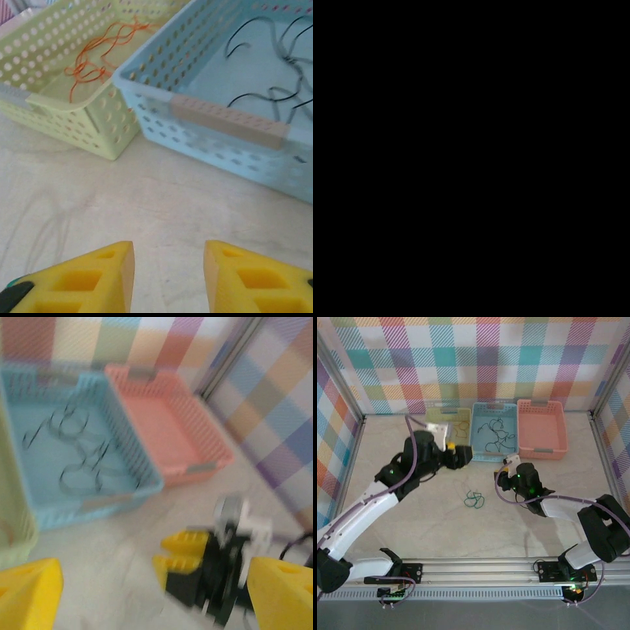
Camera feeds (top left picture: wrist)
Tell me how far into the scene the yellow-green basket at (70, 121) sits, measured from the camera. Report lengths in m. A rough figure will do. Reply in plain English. The camera is 0.24 m from the yellow-green basket at (70, 121).
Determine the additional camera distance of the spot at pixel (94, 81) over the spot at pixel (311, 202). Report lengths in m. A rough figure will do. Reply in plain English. The spot at pixel (94, 81) sits 0.17 m further back.
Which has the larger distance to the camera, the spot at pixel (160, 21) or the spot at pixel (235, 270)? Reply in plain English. That's the spot at pixel (160, 21).
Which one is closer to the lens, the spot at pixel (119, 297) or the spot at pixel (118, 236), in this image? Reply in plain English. Closer: the spot at pixel (119, 297)
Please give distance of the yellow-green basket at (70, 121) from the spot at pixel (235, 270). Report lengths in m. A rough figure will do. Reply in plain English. They're about 0.21 m apart.
